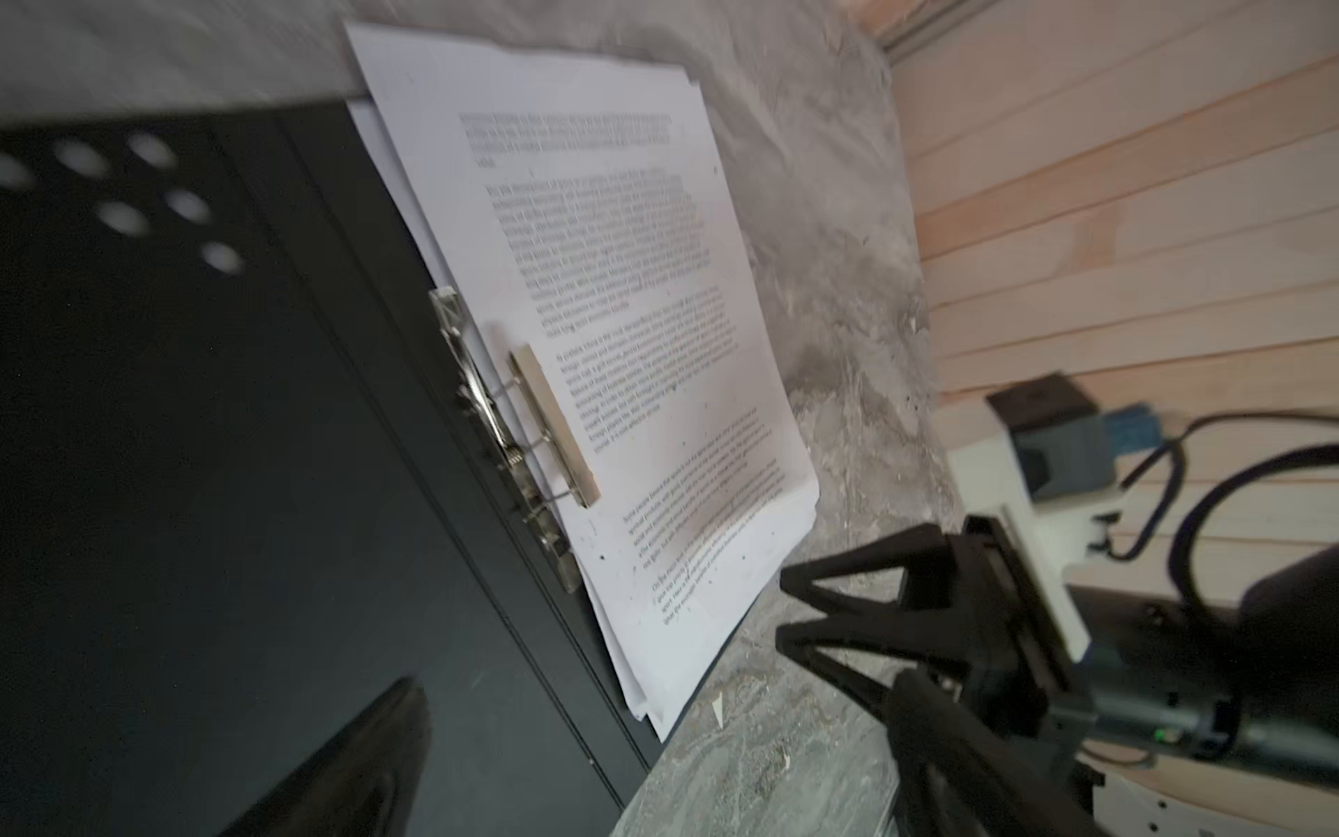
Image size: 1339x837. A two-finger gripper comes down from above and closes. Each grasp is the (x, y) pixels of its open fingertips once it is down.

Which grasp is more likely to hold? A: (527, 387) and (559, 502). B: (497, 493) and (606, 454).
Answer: B

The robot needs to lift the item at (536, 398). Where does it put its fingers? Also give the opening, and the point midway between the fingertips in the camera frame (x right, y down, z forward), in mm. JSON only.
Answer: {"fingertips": [[469, 448], [591, 414]], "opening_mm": 62, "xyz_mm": [-53, 0, 208]}

